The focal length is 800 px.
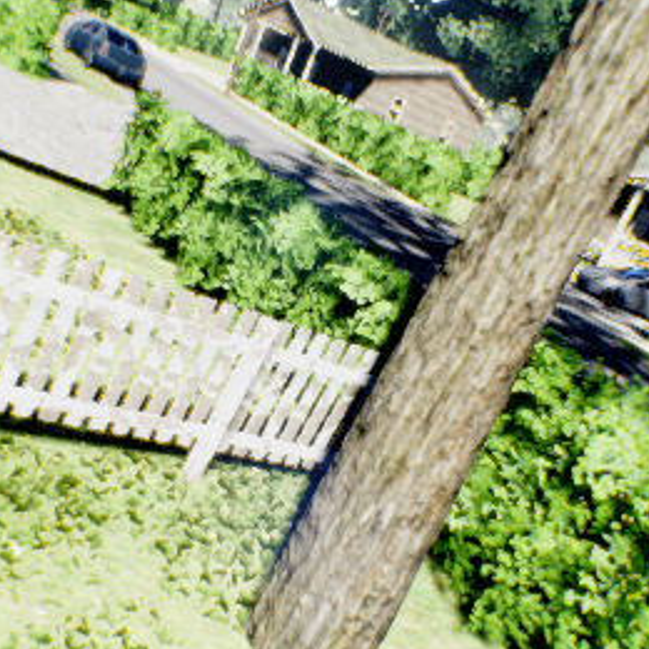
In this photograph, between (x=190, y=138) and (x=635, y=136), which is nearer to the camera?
(x=635, y=136)

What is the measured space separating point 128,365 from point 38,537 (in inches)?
54.4

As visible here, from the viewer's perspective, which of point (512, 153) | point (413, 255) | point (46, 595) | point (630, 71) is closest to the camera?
point (630, 71)

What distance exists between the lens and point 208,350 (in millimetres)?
6009

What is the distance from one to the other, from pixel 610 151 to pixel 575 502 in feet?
8.81

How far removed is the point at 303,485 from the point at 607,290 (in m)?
23.3

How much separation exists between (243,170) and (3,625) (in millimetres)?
7315

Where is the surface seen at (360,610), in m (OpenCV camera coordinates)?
(0.20, 1.69, 4.65)

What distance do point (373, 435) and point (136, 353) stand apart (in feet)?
6.86

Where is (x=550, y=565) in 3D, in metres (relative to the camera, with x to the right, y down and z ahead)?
(1.61, 1.74, 5.76)

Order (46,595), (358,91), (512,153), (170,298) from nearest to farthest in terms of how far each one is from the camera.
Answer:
(512,153), (46,595), (170,298), (358,91)

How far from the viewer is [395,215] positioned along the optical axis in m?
26.8

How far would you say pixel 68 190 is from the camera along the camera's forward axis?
13148 mm

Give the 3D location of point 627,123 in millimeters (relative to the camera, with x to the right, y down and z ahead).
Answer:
(1453, -963, 3964)

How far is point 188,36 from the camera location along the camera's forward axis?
71.9 m

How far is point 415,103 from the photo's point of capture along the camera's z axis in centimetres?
5485

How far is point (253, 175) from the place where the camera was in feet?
33.4

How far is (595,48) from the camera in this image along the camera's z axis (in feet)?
12.8

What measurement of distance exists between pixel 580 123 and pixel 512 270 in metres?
0.77

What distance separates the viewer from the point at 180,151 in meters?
11.5

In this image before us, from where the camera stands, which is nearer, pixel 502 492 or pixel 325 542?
pixel 325 542

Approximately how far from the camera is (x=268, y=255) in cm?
934

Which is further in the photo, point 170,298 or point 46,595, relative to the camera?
point 170,298
